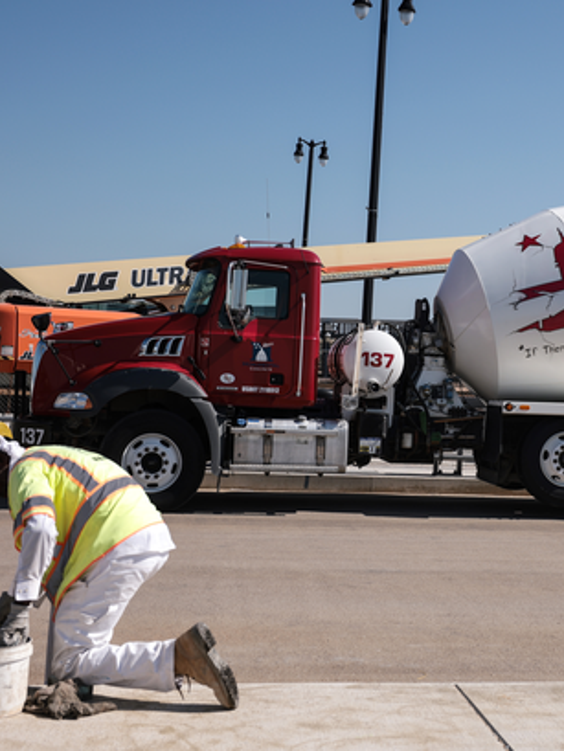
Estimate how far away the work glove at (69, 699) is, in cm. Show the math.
Edge pixels: (23, 706), (116, 706)
Actual size ≈ 40.2 cm
Size in the image = 116 - 23 = 93 px
Focal length ≈ 990 px
Depth = focal length · actual size / size in the image = 990 · 40.2 / 93 = 427.9 cm
